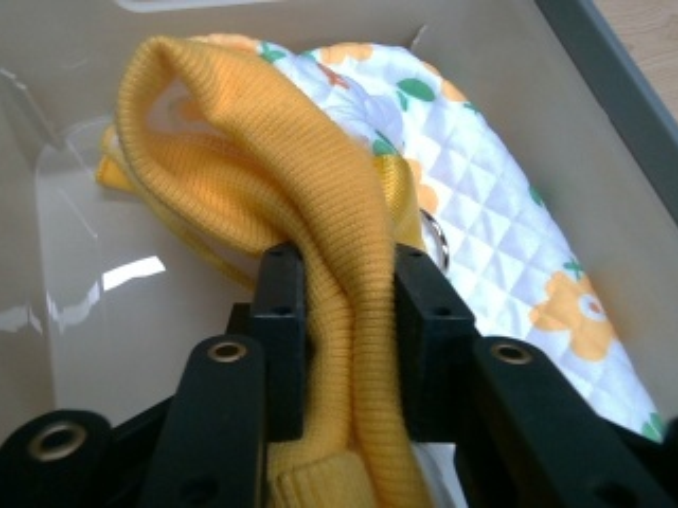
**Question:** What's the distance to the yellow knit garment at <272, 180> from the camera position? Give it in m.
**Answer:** 0.100 m

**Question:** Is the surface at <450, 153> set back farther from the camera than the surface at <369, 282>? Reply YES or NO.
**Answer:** YES

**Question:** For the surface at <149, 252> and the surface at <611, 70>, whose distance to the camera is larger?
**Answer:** the surface at <149, 252>

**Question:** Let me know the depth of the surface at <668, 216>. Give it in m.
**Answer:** 0.132 m

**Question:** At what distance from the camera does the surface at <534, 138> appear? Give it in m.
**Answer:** 0.166 m

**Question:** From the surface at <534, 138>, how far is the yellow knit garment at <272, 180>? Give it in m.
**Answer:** 0.109 m

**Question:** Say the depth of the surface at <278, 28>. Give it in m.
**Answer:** 0.179 m

